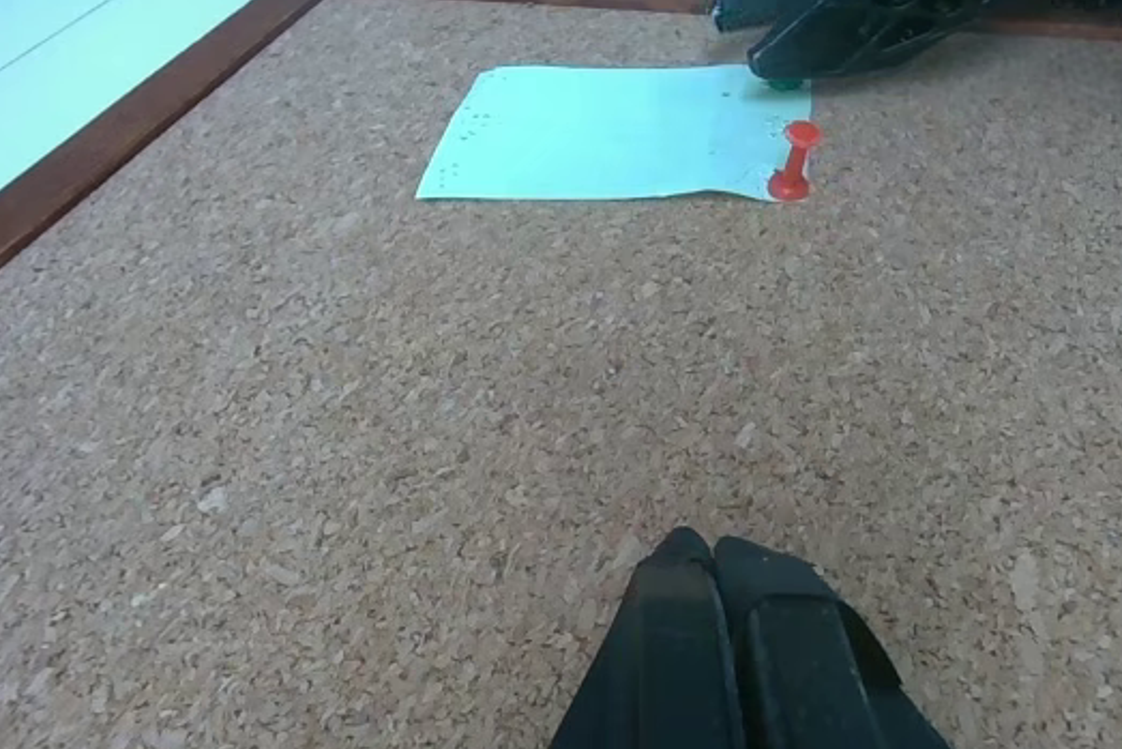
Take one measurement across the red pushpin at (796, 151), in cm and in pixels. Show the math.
Physical size: about 1.4 cm
Edge pixels: (786, 199), (803, 120)
Size in pixels = sqrt((803 - 786)^2 + (199 - 120)^2) = 81 px
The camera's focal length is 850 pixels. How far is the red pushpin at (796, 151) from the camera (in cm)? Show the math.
Distance from the camera = focal length * physical size / size in pixels = 850 * 1.4 / 81 = 14.7 cm
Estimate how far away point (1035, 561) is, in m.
0.104
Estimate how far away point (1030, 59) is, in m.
0.177
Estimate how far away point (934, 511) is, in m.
0.109
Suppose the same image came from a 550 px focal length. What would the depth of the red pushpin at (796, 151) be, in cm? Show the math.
Distance from the camera = focal length * physical size / size in pixels = 550 * 1.4 / 81 = 9.5 cm
